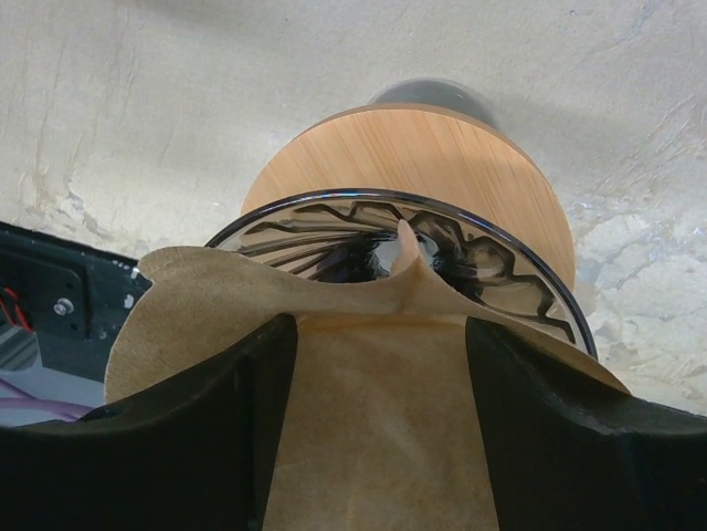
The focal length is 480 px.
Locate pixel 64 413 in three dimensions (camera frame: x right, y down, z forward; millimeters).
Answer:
(-267, 137, 456)

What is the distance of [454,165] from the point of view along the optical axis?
5.75 inches

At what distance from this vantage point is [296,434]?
0.145 meters

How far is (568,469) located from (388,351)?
0.075m

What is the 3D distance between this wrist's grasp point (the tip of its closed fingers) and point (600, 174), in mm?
199

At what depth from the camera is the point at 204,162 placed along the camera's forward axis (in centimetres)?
32.0

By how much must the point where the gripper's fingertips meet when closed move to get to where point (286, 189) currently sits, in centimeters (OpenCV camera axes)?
(-3.0, -4.3, 1.2)

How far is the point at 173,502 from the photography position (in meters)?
0.070

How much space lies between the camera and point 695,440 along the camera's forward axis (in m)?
0.042

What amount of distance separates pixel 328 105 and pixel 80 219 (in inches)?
8.19

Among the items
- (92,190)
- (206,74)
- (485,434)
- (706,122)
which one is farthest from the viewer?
(92,190)

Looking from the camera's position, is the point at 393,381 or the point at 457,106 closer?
the point at 393,381

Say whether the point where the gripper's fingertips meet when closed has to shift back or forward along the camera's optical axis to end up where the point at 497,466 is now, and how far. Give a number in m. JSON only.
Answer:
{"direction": "back", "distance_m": 0.036}

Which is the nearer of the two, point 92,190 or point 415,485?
point 415,485

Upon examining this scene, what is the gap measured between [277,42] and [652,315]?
0.964ft

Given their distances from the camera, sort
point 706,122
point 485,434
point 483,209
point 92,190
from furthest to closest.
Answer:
point 92,190 > point 706,122 > point 483,209 > point 485,434

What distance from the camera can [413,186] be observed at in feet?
0.495

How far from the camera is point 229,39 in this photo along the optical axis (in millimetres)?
280

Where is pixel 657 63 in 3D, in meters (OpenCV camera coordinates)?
(0.160, -0.106, 0.242)

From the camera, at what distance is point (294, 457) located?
0.144m

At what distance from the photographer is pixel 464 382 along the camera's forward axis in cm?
13.9

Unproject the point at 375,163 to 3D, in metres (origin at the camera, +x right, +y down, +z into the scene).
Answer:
(0.007, -0.032, 0.150)

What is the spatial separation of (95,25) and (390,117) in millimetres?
240

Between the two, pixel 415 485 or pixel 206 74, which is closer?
pixel 415 485

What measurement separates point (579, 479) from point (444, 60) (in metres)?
0.245

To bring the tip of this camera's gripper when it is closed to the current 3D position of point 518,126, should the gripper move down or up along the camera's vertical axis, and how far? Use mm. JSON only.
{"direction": "up", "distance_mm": 97}

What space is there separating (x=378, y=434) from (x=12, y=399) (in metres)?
0.457
